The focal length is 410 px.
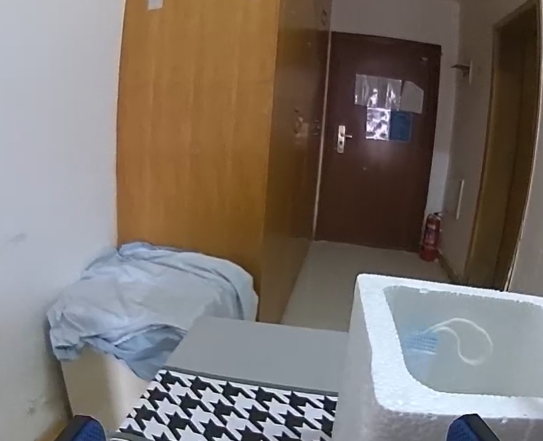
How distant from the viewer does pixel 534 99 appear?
1851mm

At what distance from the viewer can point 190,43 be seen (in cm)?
135.9

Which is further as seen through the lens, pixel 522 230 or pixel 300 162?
pixel 300 162

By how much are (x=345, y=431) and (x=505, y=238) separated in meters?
2.614

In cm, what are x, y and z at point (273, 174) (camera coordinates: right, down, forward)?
(0.7, -17.4, 154.3)

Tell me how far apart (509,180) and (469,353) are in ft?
8.788

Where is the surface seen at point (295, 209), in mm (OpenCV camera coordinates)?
(139, -63, 2392)

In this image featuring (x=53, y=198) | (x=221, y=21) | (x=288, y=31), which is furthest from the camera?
(x=288, y=31)

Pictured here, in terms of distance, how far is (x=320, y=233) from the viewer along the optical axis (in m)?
3.978

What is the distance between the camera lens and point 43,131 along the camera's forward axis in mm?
1059

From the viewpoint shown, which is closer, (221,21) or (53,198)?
(53,198)

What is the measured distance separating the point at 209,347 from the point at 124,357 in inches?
25.95

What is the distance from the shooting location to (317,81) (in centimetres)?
290.1

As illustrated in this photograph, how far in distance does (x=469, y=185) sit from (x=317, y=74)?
4.634 ft

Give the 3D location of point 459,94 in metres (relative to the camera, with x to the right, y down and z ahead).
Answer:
(1.650, -1.195, 3.312)

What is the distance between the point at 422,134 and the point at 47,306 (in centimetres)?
343.5

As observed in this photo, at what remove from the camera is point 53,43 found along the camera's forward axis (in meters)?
1.030

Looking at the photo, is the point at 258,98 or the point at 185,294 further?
the point at 258,98

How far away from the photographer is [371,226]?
388.2 cm

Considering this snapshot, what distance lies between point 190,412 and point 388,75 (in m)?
3.762

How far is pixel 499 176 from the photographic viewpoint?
2.517 m

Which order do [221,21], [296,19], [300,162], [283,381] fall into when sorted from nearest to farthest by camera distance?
1. [283,381]
2. [221,21]
3. [296,19]
4. [300,162]

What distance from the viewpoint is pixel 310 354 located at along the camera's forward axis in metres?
0.491
